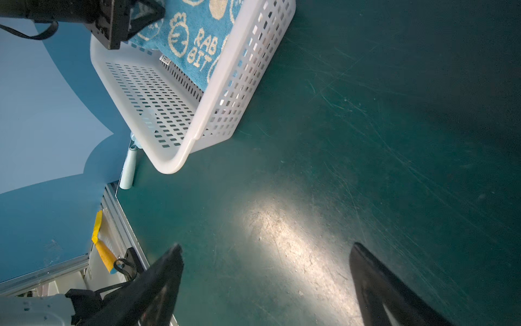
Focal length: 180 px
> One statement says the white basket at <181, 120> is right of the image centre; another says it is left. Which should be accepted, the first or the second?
the second
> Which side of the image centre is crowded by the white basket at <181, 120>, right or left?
left
